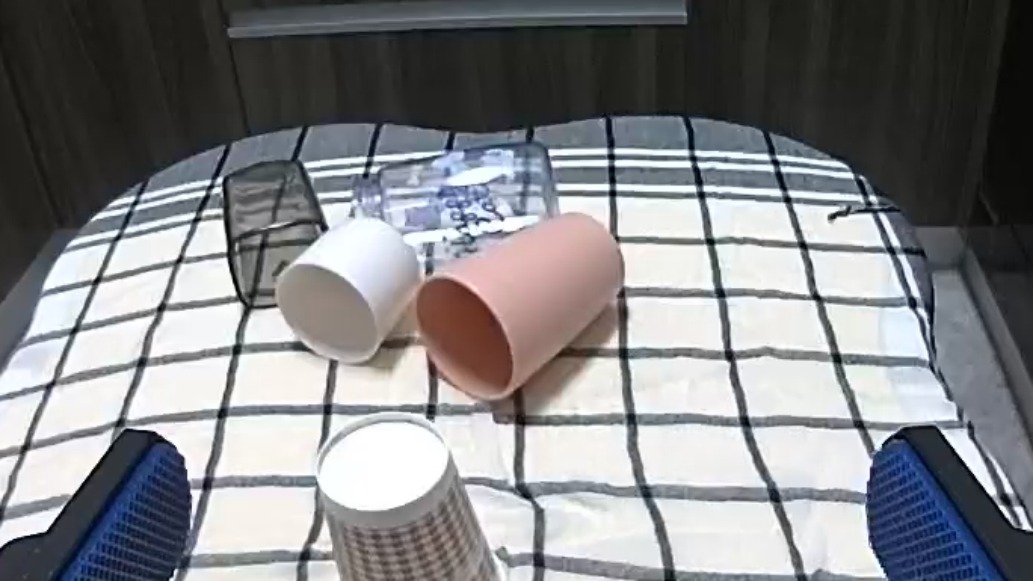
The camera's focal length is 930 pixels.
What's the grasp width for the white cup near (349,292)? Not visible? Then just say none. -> ~8.5 centimeters.
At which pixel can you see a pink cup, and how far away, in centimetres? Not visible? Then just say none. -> (515,304), 46.0 centimeters
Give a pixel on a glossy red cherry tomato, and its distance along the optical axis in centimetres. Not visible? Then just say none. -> none
